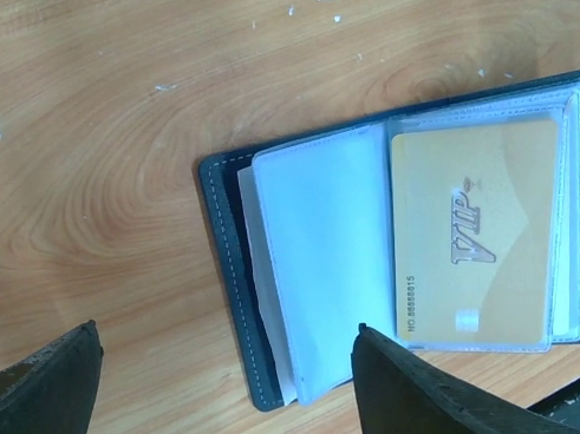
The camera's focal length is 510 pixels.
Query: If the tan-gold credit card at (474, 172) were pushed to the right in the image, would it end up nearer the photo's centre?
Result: no
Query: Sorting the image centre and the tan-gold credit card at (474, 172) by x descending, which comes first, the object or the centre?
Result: the object
